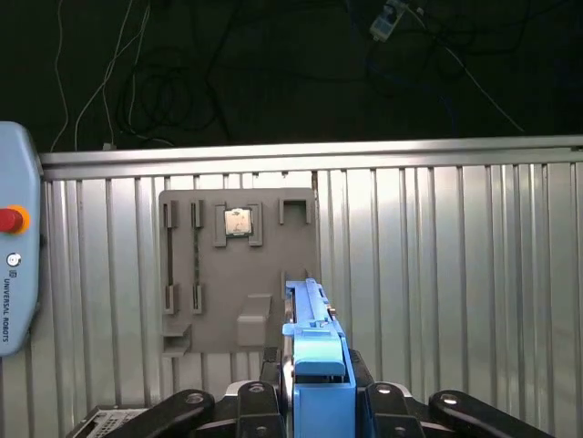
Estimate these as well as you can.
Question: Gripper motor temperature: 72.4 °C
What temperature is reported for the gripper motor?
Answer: The gripper motor temperature is 72.4 °C.

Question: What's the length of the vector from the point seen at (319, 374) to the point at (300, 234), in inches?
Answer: 14.3

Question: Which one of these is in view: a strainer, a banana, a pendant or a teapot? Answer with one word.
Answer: Pendant

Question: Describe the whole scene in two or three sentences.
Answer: A black gripper with a blue part at its middle reaches over a ribbed metal table. A grey plate with raised holders and a small square chip-like piece sits on the table, and a light blue Universal Robots pendant with a red button is at the left edge. Behind the table it is dark, with loose cables visible.

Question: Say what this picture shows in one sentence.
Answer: The picture shows a robot gripper with a blue part over a metal work surface that holds a grey fixture plate.

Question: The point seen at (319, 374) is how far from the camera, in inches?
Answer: 4.7

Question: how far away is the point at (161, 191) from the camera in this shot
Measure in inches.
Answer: 18.7

